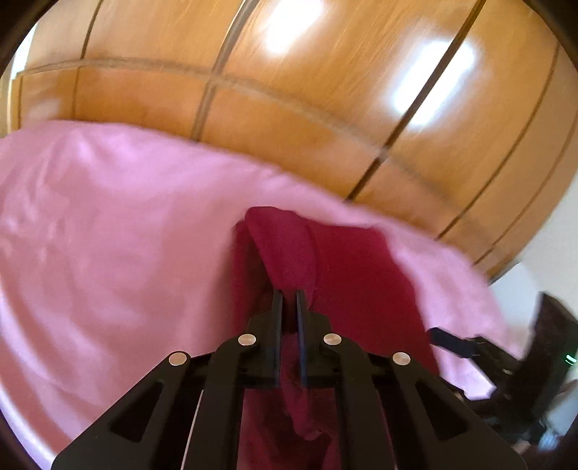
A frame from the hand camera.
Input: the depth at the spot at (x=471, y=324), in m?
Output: It's about 0.387m away.
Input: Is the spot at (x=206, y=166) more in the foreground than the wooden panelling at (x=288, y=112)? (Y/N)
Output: Y
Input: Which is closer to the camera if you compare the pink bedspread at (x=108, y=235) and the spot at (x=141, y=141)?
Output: The pink bedspread at (x=108, y=235).
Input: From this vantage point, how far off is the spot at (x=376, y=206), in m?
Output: About 0.530m from the camera.
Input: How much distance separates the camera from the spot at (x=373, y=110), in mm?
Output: It's about 371mm away.
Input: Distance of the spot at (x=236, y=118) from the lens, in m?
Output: Around 0.382m.
